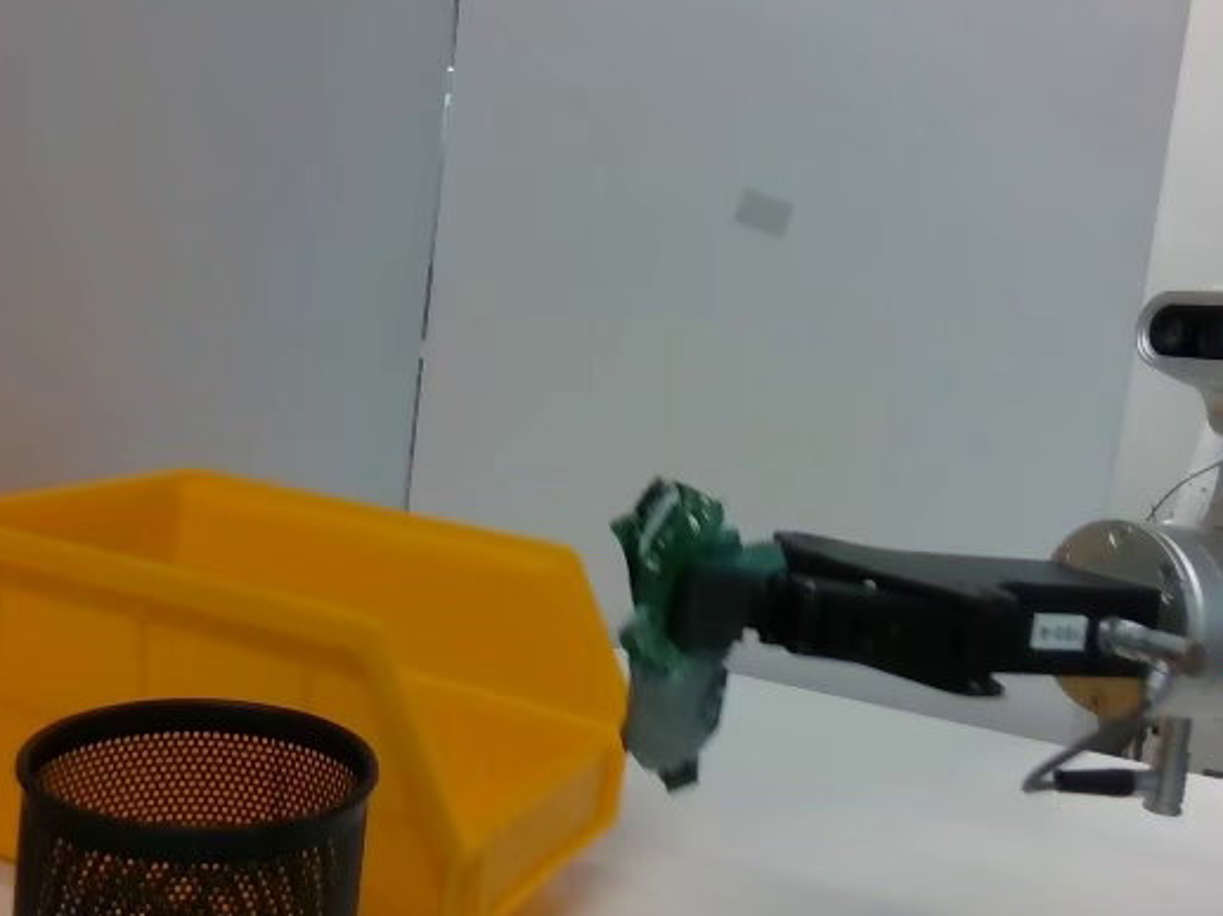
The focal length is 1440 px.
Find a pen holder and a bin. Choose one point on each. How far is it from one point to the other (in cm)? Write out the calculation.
Pen holder: at (188, 831), depth ≈ 30.5 cm
Bin: at (445, 642), depth ≈ 55.6 cm
Gap in the image plane ≈ 3.5 cm
Depth gap = 55.6 - 30.5 = 25.1 cm
Straight-line distance = sqrt(gap in the image plane^2 + depth gap^2) = sqrt(3.5^2 + 25.1^2) = 25.3 cm
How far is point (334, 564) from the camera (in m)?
0.57
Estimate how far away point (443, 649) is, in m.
0.56
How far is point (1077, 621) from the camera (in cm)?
41.1
